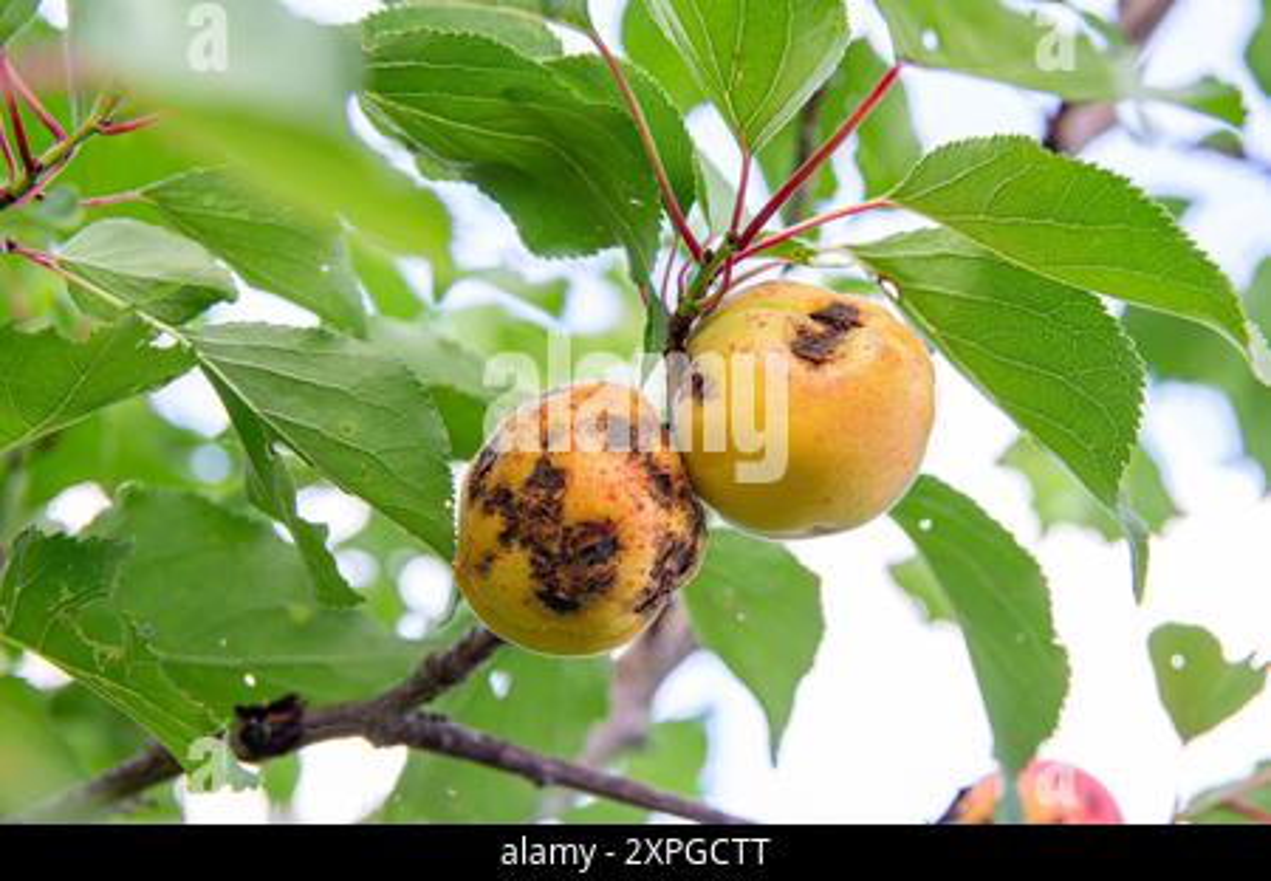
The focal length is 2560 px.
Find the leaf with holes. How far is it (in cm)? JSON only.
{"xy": [992, 614], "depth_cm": 48.2}
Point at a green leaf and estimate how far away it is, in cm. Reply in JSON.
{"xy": [518, 142], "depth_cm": 41.7}
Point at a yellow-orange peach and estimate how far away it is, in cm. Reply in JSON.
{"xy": [577, 523], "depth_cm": 39.7}
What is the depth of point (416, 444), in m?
0.417
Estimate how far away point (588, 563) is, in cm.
39.8
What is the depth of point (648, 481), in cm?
39.9
